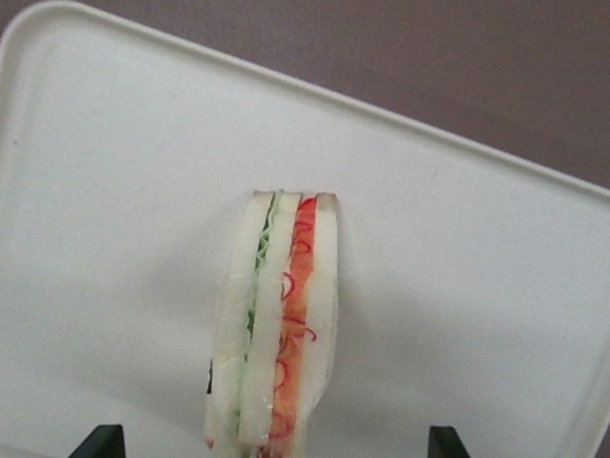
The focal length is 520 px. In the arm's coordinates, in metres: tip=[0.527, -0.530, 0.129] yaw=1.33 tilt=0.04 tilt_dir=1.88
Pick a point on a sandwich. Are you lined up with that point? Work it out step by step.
Sandwich: at (275, 340)
Going straight down, the gripper lands at: (285, 381)
Gap right in the image: about -0.004 m
Gap up in the image: about 0.013 m
Image right, in the arm's axes = (cos(yaw), sin(yaw)) = (cos(1.33), sin(1.33)) = (0.238, 0.971)
Image up, in the arm's axes = (-sin(yaw), cos(yaw)) = (-0.971, 0.238)
Move = gap right * image right + gap up * image up = -0.004 * (0.238, 0.971) + 0.013 * (-0.971, 0.238) = (-0.014, -0.001) m
Target = tip + move = (0.527, -0.530) + (-0.014, -0.001) = (0.513, -0.531) m
Distance to move = sqrt((-0.014)^2 + (-0.001)^2) = 0.014 m
Lined up (within 0.02 m)? 0.014 < 0.02, so yes
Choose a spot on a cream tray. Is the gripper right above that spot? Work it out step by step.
Cream tray: at (92, 209)
Going straight down, the gripper lands at: (285, 381)
Gap right in the image: about -0.106 m
Gap up in the image: about 0.068 m
Image right, in the arm's axes = (cos(yaw), sin(yaw)) = (cos(1.33), sin(1.33)) = (0.238, 0.971)
Image up, in the arm's axes = (-sin(yaw), cos(yaw)) = (-0.971, 0.238)
Move = gap right * image right + gap up * image up = -0.106 * (0.238, 0.971) + 0.068 * (-0.971, 0.238) = (-0.091, -0.087) m
Target = tip + move = (0.527, -0.530) + (-0.091, -0.087) = (0.436, -0.617) m
Distance to move = sqrt((-0.091)^2 + (-0.087)^2) = 0.126 m
Lined up (within 0.02 m)? 0.126 >= 0.02, so no
